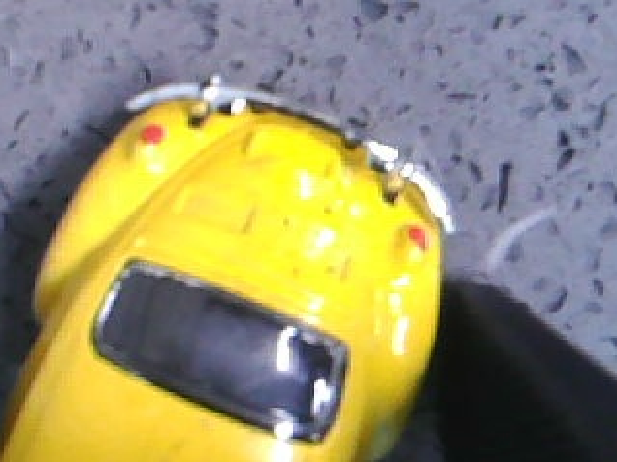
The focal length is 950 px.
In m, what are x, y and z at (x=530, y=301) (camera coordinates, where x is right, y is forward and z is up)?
(0.029, 0.130, -0.009)

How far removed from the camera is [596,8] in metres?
0.119

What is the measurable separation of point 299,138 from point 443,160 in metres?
0.024

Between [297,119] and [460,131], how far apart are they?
0.074 feet

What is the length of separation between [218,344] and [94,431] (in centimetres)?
1.5

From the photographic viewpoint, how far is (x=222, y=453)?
9.7 centimetres

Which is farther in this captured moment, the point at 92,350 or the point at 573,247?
the point at 573,247

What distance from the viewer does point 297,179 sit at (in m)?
0.106

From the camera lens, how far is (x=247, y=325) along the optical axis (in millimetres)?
99

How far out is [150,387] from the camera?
0.319 feet

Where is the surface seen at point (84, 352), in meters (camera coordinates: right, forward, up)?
(-0.023, 0.098, -0.012)

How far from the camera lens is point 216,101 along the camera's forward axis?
4.43 inches

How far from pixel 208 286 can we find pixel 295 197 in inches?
0.55

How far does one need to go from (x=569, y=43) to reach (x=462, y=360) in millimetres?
41

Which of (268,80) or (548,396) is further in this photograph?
(268,80)

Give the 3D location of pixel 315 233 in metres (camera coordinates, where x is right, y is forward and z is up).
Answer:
(0.001, 0.104, 0.000)

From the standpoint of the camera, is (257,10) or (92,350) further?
(257,10)

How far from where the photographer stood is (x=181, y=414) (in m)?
0.097

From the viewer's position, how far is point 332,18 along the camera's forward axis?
0.121m

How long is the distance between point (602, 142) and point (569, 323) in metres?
0.024

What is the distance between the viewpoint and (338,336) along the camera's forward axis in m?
0.102
